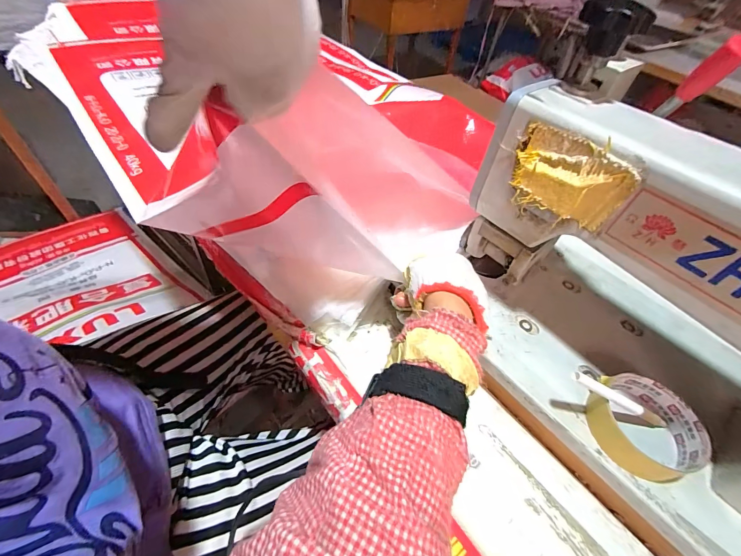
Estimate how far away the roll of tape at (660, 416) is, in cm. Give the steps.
Endpoints: (577, 371), (681, 477)
Actual size ≈ 12.9 cm
Apparent size = √((681 - 577)² + (477 - 371)²) = 148 px
Focal length ≈ 330 px
Depth = focal length · actual size / apparent size = 330 · 12.9 / 148 = 28.8 cm
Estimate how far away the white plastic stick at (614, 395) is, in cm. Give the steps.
Endpoints: (574, 374), (663, 427)
Actual size ≈ 8.7 cm
Apparent size = √((663 - 574)² + (427 - 374)²) = 104 px
Depth = focal length · actual size / apparent size = 330 · 8.7 / 104 = 27.6 cm
